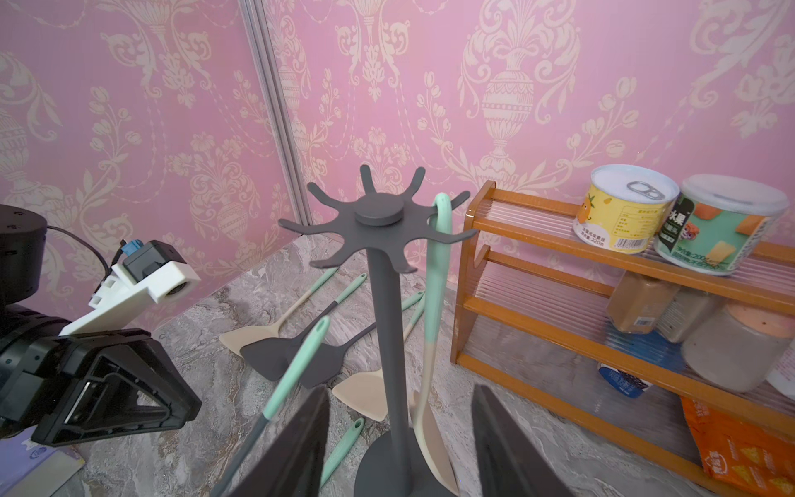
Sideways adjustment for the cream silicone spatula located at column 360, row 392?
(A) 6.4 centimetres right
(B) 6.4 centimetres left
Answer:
(B) 6.4 centimetres left
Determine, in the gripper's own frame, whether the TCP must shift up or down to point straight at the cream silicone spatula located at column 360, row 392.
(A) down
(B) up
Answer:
(A) down
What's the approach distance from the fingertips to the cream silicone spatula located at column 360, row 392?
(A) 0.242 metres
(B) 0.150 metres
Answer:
(A) 0.242 metres
